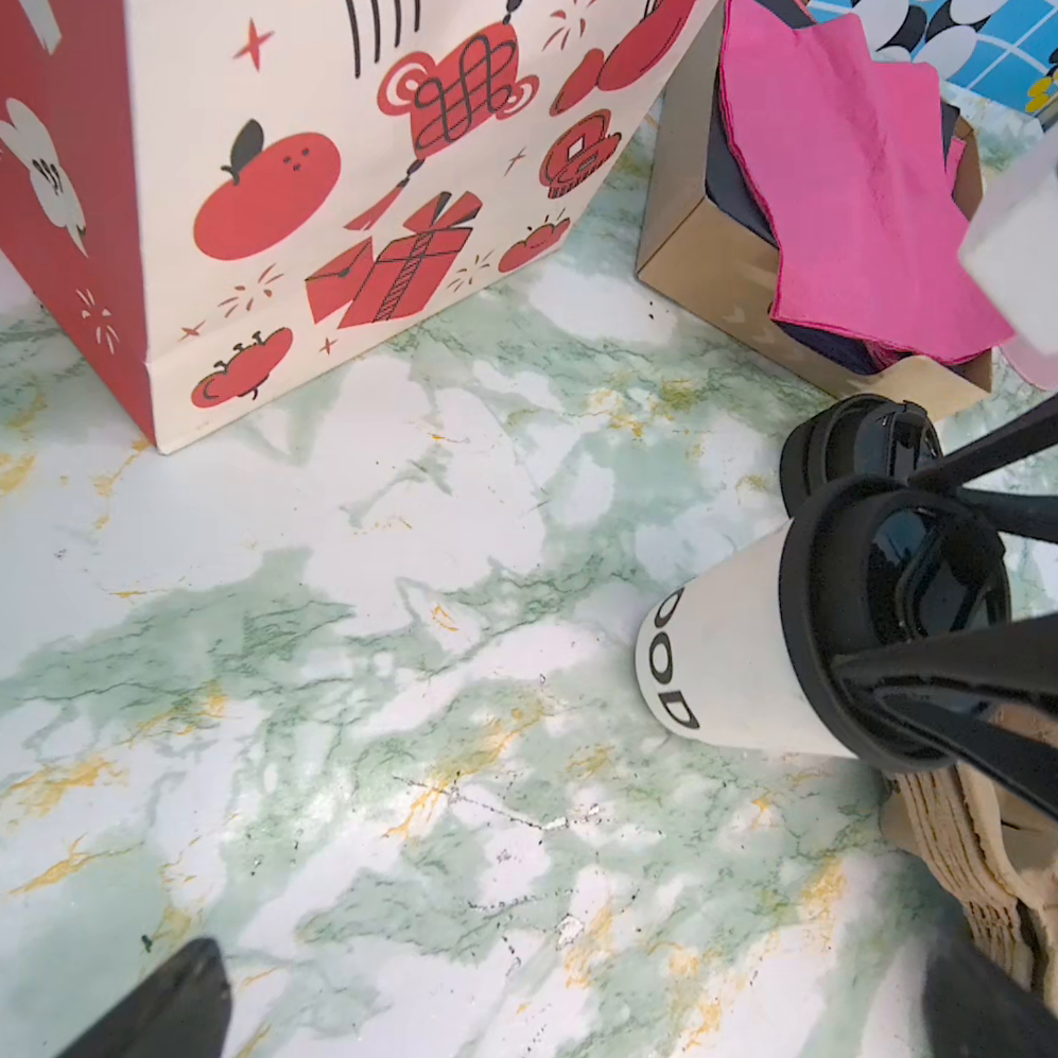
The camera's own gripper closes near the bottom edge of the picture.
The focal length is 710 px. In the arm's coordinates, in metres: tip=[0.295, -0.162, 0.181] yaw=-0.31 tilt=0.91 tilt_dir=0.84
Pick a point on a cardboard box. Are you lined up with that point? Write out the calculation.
Cardboard box: pixel (712, 273)
Spot straight below the gripper: (325, 895)
Gap right in the picture ≈ 0.152 m
Gap up in the picture ≈ 0.263 m
Picture right, in the arm's axes = (cos(yaw), sin(yaw)) = (cos(-0.31), sin(-0.31)) = (0.952, -0.305)
Picture up, in the arm's axes = (-sin(yaw), cos(yaw)) = (0.305, 0.952)
Move = gap right × picture right + gap up × picture up = 0.152 × (0.952, -0.305) + 0.263 × (0.305, 0.952) = (0.225, 0.204) m
Target = tip + move = (0.295, -0.162) + (0.225, 0.204) = (0.520, 0.042) m
Distance to move = √(0.225² + 0.204²) = 0.304 m
Lined up (within 0.02 m)? 0.304 ≥ 0.02, so no
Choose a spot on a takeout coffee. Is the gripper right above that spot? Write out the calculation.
Takeout coffee: pixel (723, 671)
Spot straight below the gripper: (325, 895)
Gap right in the picture ≈ 0.113 m
Gap up in the picture ≈ 0.067 m
Picture right, in the arm's axes = (cos(yaw), sin(yaw)) = (cos(-0.31), sin(-0.31)) = (0.952, -0.305)
Picture up, in the arm's axes = (-sin(yaw), cos(yaw)) = (0.305, 0.952)
Move = gap right × picture right + gap up × picture up = 0.113 × (0.952, -0.305) + 0.067 × (0.305, 0.952) = (0.128, 0.029) m
Target = tip + move = (0.295, -0.162) + (0.128, 0.029) = (0.423, -0.133) m
Distance to move = √(0.128² + 0.029²) = 0.131 m
Lined up (within 0.02 m)? 0.131 ≥ 0.02, so no
